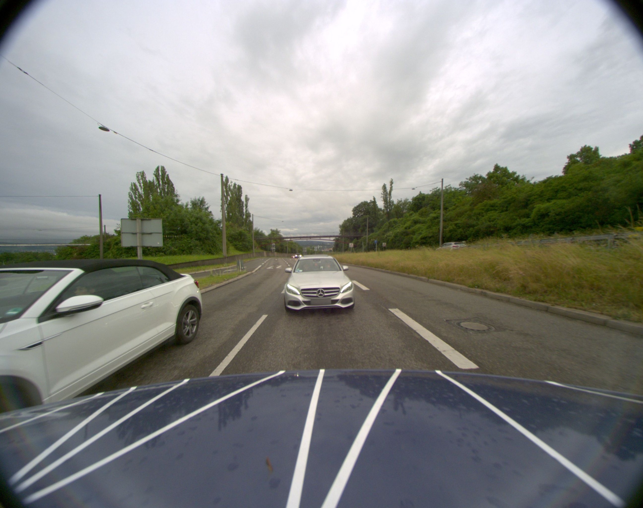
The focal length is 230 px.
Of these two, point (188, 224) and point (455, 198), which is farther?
point (455, 198)

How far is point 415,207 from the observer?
235 feet

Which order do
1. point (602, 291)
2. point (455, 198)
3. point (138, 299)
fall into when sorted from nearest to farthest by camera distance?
point (138, 299) < point (602, 291) < point (455, 198)

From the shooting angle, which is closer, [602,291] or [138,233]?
[602,291]

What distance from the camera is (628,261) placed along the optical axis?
567 centimetres

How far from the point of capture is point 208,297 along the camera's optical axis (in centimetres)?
903

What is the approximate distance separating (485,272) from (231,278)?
1338 centimetres

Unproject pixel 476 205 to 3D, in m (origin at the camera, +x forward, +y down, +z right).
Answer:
(37.12, -8.40, 25.24)

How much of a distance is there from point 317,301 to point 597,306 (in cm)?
607

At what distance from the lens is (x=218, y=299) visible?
338 inches

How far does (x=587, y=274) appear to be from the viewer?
536cm

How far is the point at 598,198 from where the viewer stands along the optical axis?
60.1ft

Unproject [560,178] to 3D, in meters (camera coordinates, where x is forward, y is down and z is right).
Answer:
(26.18, -9.02, 27.57)

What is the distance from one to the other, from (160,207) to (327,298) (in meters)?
36.6

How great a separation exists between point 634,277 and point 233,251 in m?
47.2

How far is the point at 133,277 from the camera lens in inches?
122

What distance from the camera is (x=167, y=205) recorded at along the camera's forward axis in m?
33.4

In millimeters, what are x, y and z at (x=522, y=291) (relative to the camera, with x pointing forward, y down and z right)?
(6457, 989, 5699)

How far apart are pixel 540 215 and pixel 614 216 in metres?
5.68

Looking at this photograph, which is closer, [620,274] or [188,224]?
[620,274]

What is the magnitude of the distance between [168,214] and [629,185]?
145 ft

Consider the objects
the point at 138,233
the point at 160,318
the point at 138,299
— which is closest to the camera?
the point at 160,318

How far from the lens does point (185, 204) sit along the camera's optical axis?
38777 mm
